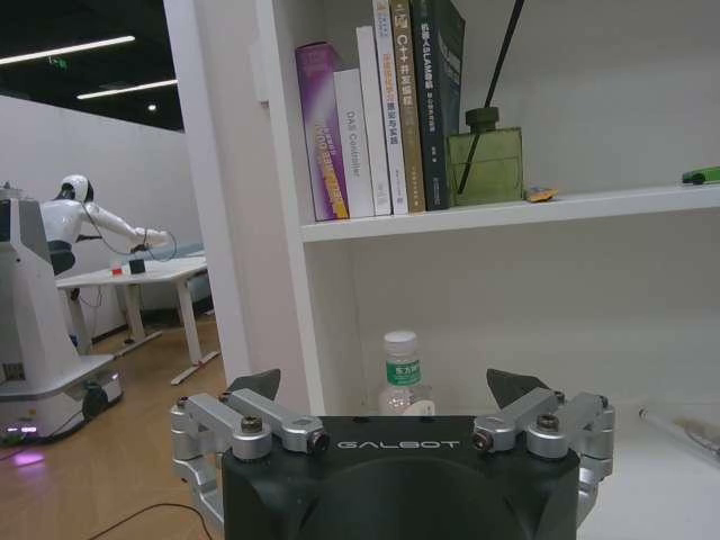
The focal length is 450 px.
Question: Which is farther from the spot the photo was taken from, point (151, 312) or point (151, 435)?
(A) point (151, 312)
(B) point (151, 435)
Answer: (A)

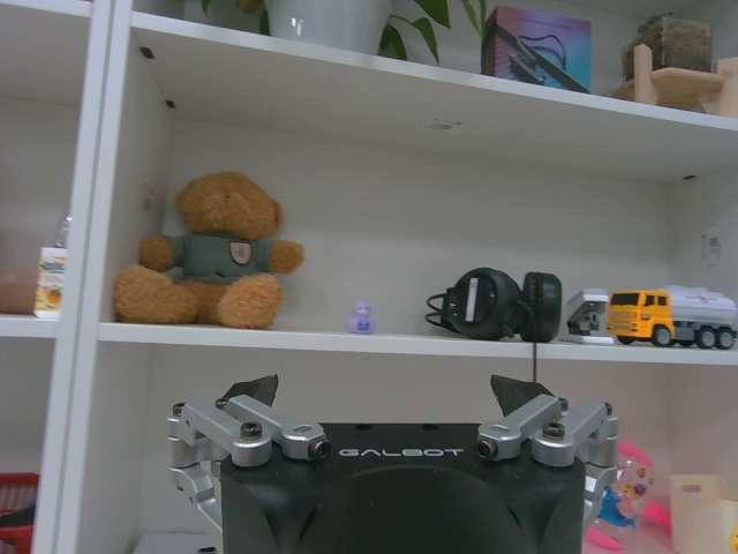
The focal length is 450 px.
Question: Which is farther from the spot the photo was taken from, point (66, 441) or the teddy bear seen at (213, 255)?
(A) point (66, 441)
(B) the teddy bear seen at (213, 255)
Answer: (B)

